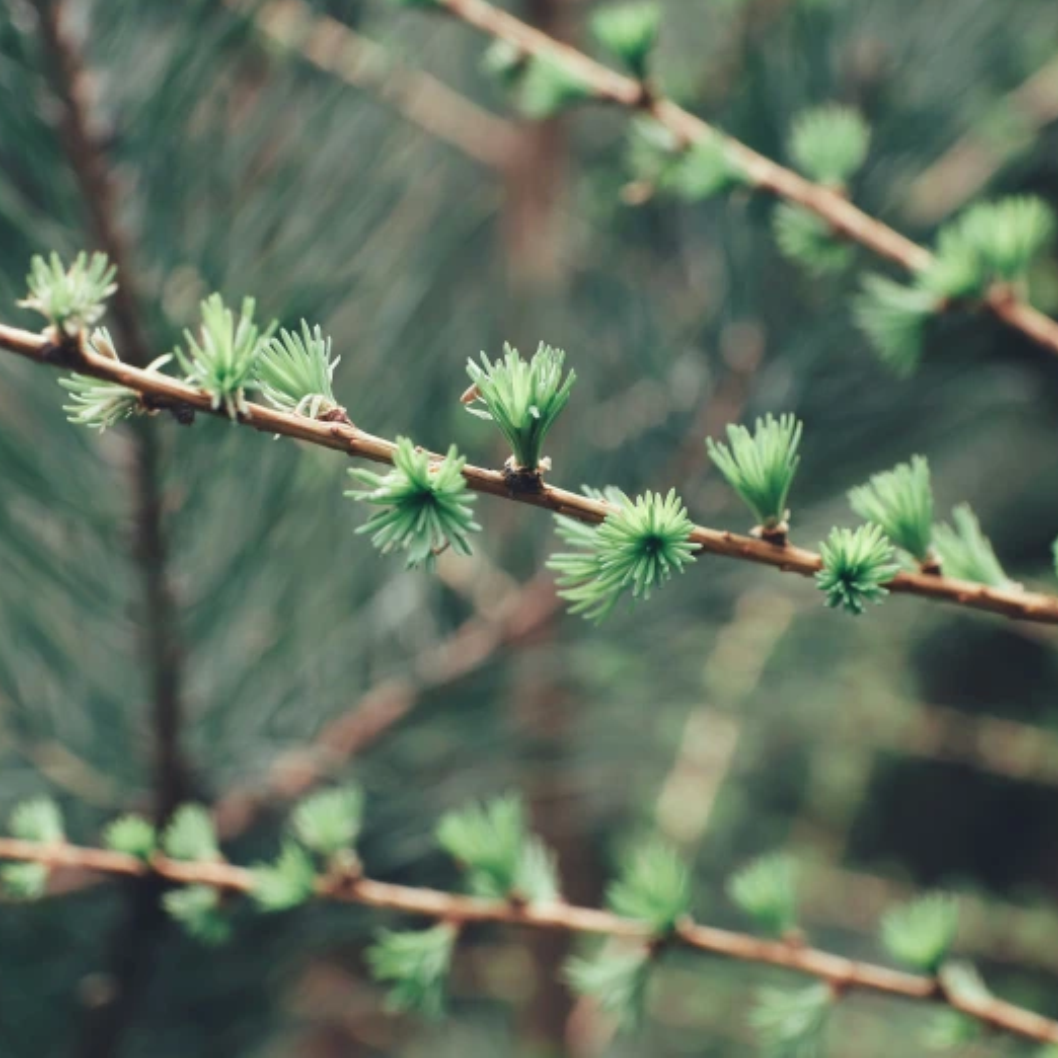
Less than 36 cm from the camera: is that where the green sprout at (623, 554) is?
yes
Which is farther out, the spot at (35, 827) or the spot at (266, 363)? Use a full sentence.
Of the spot at (35, 827) and the spot at (266, 363), the one with the larger depth is the spot at (35, 827).
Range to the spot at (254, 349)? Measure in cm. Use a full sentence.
The distance between the lens and the spot at (254, 349) is 25.0 cm.
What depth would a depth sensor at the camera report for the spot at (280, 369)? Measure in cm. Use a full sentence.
The camera is separated from the spot at (280, 369) by 25.1 cm.
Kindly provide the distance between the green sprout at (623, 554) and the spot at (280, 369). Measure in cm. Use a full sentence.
The green sprout at (623, 554) and the spot at (280, 369) sit about 5.7 cm from each other.
